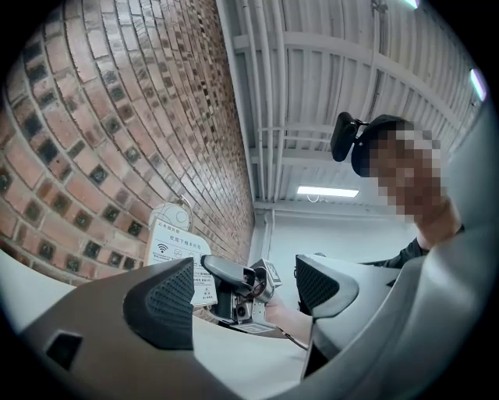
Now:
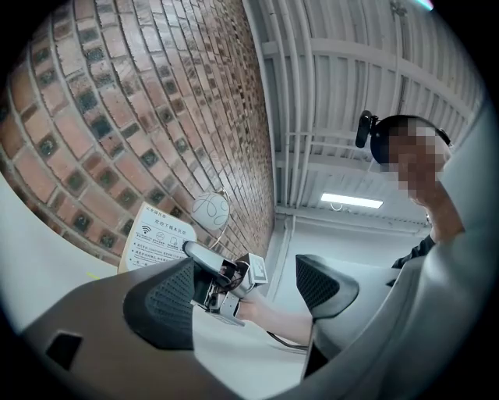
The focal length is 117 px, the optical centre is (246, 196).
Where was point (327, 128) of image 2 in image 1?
[300, 122]
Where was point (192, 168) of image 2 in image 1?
[147, 177]
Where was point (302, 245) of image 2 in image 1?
[283, 238]
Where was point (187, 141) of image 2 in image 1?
[138, 149]
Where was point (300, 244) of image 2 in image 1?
[281, 237]
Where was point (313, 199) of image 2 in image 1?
[290, 192]
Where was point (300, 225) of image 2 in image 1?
[280, 218]
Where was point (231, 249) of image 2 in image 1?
hidden
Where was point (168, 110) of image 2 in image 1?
[115, 119]
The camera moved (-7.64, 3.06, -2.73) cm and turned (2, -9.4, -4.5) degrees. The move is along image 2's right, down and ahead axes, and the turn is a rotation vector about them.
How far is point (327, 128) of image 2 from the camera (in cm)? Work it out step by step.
Same point in image 1: (300, 122)
Lens distortion: too large to triangulate
Estimated depth ≈ 147.5 cm
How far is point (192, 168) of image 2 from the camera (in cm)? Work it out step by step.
Same point in image 1: (147, 177)
Lens distortion: too large to triangulate
Estimated depth ≈ 42.6 cm
